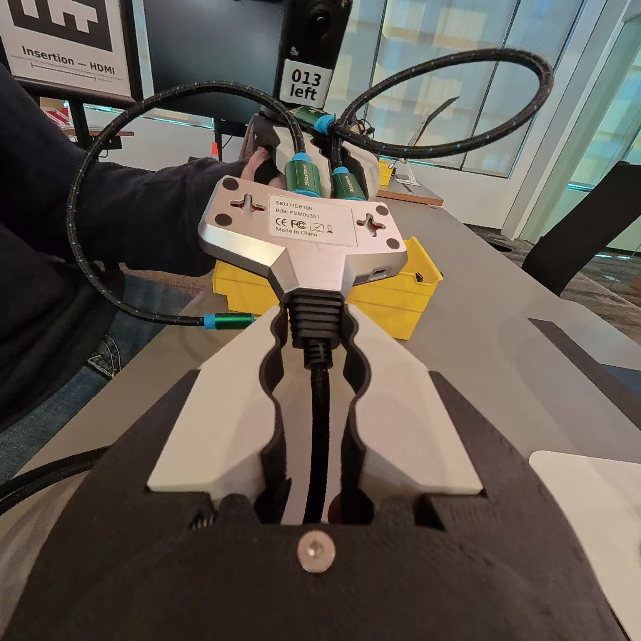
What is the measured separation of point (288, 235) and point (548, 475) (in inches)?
12.31

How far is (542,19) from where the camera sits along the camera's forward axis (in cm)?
399.7

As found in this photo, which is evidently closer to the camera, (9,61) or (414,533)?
(414,533)

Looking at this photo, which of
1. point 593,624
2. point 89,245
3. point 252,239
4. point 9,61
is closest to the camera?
point 593,624

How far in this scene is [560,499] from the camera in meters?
0.255

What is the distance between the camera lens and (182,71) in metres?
3.157

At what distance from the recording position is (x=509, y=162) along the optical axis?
15.566 ft

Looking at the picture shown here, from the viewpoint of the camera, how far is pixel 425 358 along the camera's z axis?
42.0 centimetres

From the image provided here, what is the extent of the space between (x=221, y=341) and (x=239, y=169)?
193 millimetres

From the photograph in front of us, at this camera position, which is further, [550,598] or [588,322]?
[588,322]

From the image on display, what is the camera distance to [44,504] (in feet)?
0.639

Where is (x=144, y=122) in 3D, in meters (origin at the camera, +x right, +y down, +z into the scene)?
(-2.245, -2.486, 4.044)

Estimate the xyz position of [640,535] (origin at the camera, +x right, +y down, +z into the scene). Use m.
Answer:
(0.250, 0.169, 0.238)

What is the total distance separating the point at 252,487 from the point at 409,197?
194.1cm

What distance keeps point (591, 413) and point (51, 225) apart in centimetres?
66.9

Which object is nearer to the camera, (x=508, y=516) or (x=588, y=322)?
(x=508, y=516)

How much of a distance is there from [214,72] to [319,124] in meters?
3.846

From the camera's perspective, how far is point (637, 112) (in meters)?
4.206

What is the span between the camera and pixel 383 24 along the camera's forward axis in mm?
4112

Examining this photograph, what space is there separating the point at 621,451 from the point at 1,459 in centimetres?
57.8

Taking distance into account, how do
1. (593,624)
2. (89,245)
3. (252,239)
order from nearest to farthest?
(593,624) < (252,239) < (89,245)

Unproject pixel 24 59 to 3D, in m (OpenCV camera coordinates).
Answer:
(-0.519, -0.452, 0.558)

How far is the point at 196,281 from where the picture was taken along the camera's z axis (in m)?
0.585
